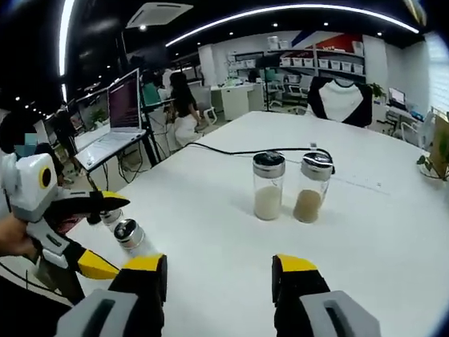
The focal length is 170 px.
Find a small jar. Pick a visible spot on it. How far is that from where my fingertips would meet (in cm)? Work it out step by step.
Where the fingertips would meet: pixel (233, 250), depth ~ 12.8 cm
Small jar: pixel (268, 163), depth ~ 25.1 cm
Forward = object depth - fingertip depth = 25.1 - 12.8 = 12.3 cm
Right of the fingertips ~ 6.4 cm
Down from the fingertips ~ -8.3 cm
Total distance = sqrt(forward**2 + right**2 + down**2) = sqrt(12.3**2 + 6.4**2 + (-8.3)**2) = 16.2 cm
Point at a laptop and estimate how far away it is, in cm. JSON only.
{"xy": [123, 95], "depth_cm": 54.4}
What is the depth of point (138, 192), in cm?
46.0
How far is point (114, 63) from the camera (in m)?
3.260
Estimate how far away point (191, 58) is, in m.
4.848
